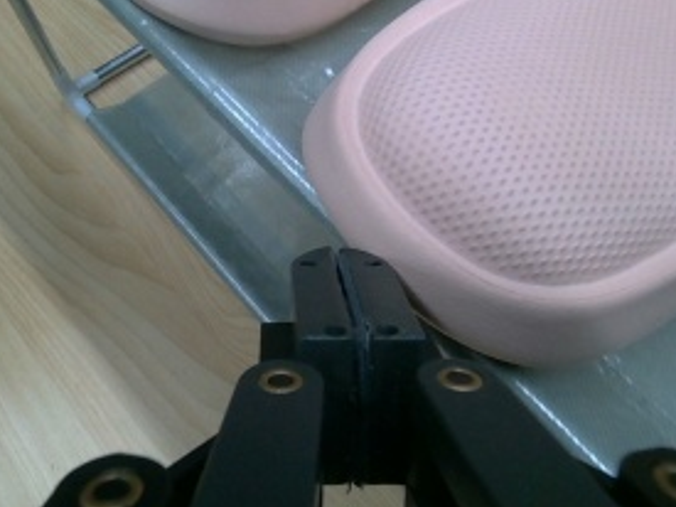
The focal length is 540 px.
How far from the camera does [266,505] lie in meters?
0.050

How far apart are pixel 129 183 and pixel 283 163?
9.58 inches

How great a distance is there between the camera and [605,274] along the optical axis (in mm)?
118

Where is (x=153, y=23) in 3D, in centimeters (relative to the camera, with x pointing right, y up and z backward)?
(-5.0, 6.2, -14.0)

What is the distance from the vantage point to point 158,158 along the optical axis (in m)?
0.346

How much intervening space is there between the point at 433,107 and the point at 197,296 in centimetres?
22.3

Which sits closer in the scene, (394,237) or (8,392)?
(394,237)

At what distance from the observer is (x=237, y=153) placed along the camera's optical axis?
35.2 centimetres

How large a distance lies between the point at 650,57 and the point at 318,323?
0.117 meters

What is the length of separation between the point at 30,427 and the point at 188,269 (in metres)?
0.122

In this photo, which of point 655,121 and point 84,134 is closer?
point 655,121

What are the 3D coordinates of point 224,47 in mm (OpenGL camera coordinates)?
(-30, 55, -141)

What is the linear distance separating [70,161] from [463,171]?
307mm

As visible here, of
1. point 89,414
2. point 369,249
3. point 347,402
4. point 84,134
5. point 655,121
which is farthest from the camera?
point 84,134

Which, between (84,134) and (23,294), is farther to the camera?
(84,134)

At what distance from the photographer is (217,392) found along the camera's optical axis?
0.292 meters

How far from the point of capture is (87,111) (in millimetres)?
348

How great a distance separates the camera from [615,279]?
117 mm

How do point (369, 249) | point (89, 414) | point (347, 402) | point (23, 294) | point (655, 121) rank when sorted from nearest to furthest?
point (347, 402) < point (369, 249) < point (655, 121) < point (89, 414) < point (23, 294)

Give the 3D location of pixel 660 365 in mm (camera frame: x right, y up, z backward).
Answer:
(78, -27, -137)

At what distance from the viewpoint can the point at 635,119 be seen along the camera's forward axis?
131 millimetres

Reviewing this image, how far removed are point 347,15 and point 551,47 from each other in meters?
0.054

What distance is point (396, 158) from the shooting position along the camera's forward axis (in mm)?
122
